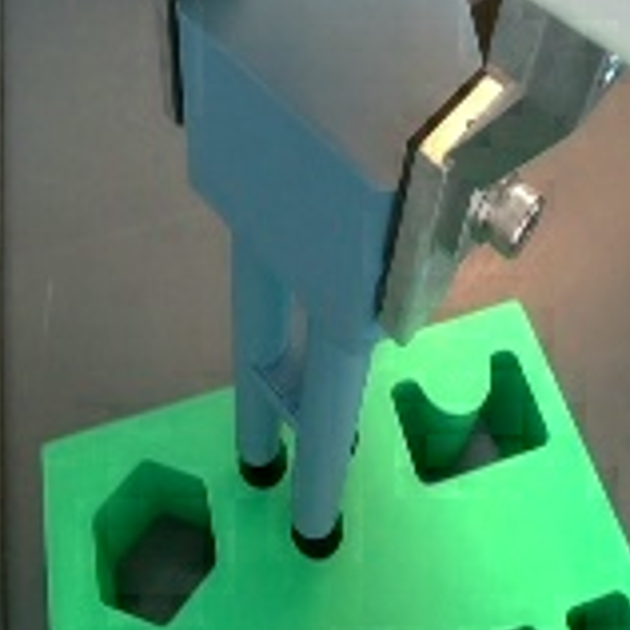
Operator: Q: distance between the spot at (568, 85) and the spot at (125, 376) in cm? Round it.
Robot: 29
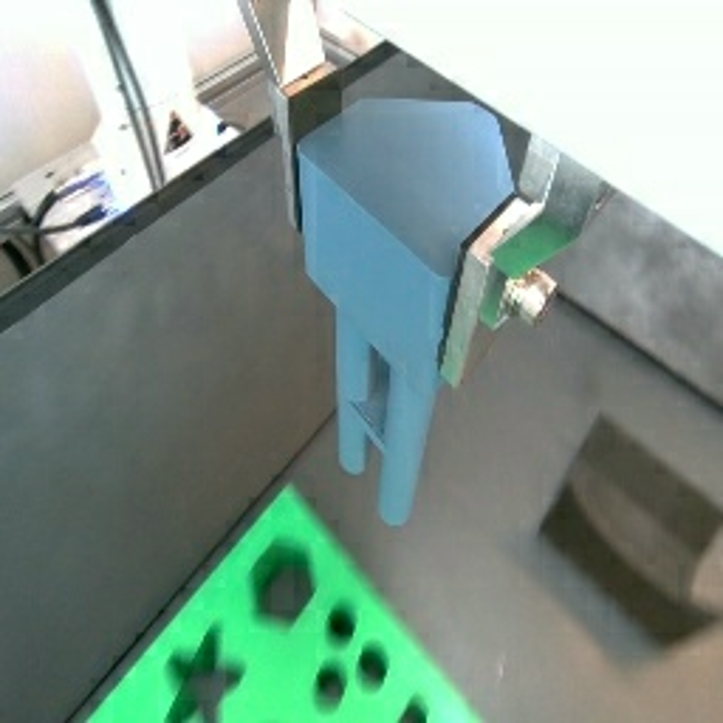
Operator: Q: distance between the spot at (80, 639) and the spot at (665, 441) in cm? Round it.
Robot: 56
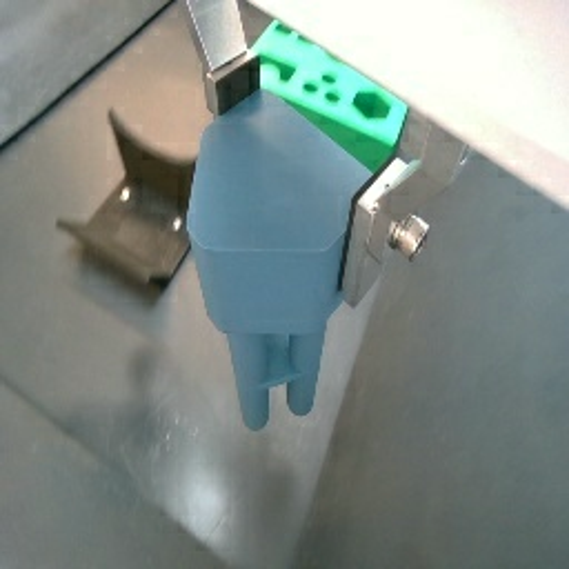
Operator: Q: distance between the spot at (96, 110) and the spot at (136, 505) in cm? Round it.
Robot: 43
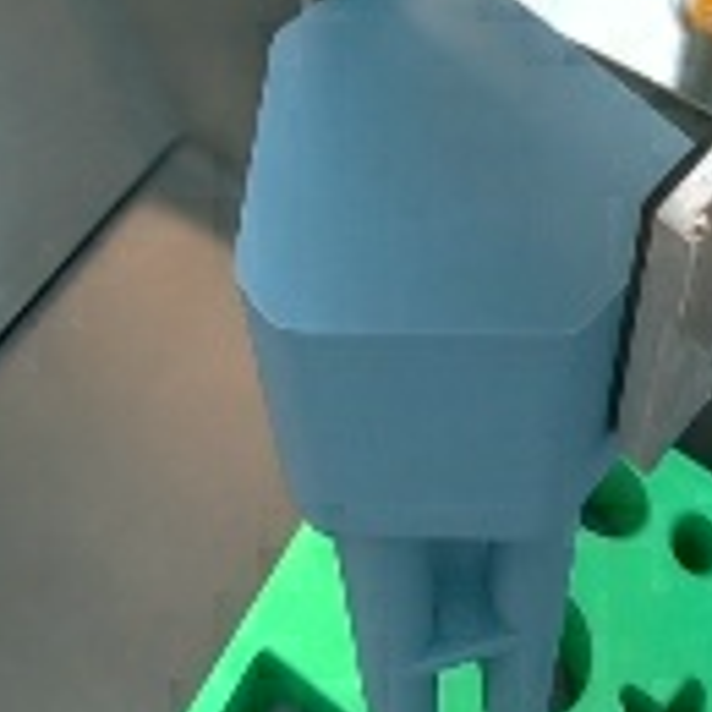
Operator: Q: distance between the spot at (128, 161) and the spot at (681, 539) in cm? Round it.
Robot: 40
